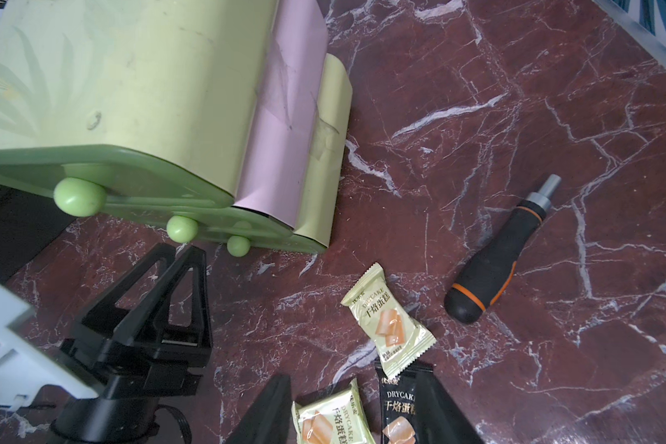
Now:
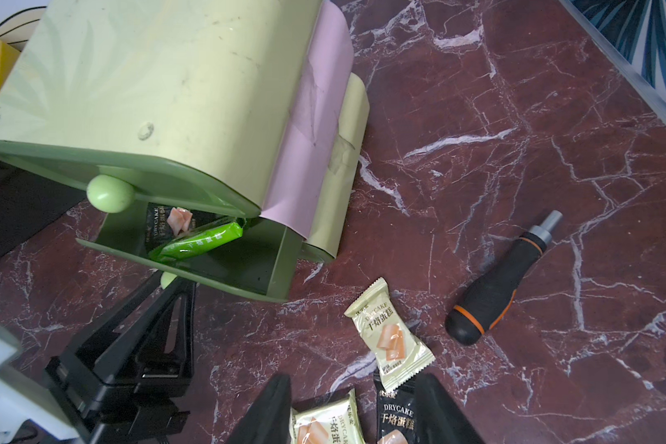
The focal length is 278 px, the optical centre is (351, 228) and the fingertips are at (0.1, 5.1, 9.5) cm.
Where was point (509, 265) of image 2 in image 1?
[506, 236]
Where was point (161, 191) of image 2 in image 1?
[134, 191]
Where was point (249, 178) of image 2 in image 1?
[215, 163]
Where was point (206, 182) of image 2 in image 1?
[164, 169]
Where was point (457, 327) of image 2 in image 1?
[456, 306]
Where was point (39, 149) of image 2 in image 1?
out of view
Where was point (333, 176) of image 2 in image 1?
[317, 162]
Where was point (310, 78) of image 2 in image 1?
[278, 57]
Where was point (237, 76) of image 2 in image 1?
[187, 52]
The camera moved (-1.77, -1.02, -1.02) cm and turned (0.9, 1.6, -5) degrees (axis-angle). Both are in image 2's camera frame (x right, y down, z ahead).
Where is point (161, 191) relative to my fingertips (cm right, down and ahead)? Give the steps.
Match in image 1: (134, 191)
Lens distortion: small
With the camera's turn undone = (134, 191) rotated by (-0.9, -1.6, 5) degrees = (126, 175)
Parallax in x = 126 - 161 = -35 px
Pixels from centre = 126 - 351 = -225 px
Depth = (focal length · move right - pixels from centre · move ahead) / parallax = (278 · (-1.77) - (-225) · (-1.02)) / (-35) = (-492.06 - 229.5) / (-35) = -721.56 / (-35) = 20.6 cm
Right of the camera = (x - centre x) · depth / focal length = (161 - 351) · 20.6 / 278 = -14.1 cm
Down from the camera = (y - centre y) · depth / focal length = (191 - 228) · 20.6 / 278 = -2.7 cm
From the fingertips = (right, down, depth) - fingertips = (-14.1, -2.7, 20.6) - (0.1, 5.1, 9.5) = (-14.2, -7.8, 11.1) cm
If I closed now, would that point be between the fingertips? no
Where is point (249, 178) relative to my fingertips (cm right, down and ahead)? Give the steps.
Match in image 1: (215, 163)
Lens distortion: small
With the camera's turn undone = (215, 163) rotated by (-0.9, -1.6, 5) degrees = (212, 155)
Parallax in x = 212 - 249 = -37 px
Pixels from centre = 212 - 351 = -139 px
Depth = (focal length · move right - pixels from centre · move ahead) / parallax = (278 · (-1.77) - (-139) · (-1.02)) / (-37) = (-492.06 - 141.78) / (-37) = -633.84 / (-37) = 17.1 cm
Right of the camera ≈ -6.2 cm
Down from the camera ≈ -2.9 cm
From the fingertips = (right, down, depth) - fingertips = (-6.2, -2.9, 17.1) - (0.1, 5.1, 9.5) = (-6.3, -8.0, 7.6) cm
If I closed now, would that point be between the fingertips? no
